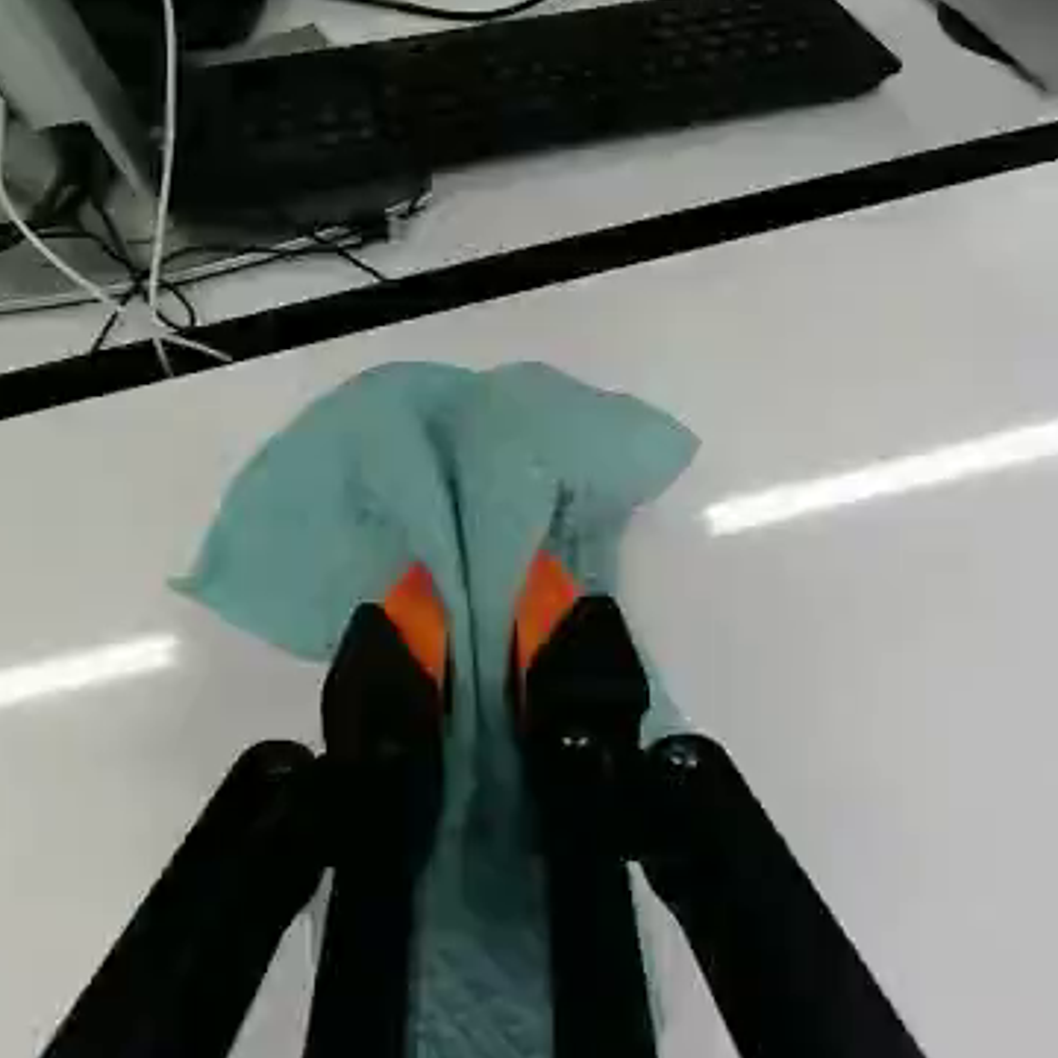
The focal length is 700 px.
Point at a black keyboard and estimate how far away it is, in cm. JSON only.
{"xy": [360, 116], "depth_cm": 40.9}
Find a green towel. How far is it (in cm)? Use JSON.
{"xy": [451, 468], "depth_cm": 17.1}
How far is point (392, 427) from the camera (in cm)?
18.3
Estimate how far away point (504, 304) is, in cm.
38.8
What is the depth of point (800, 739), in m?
0.270
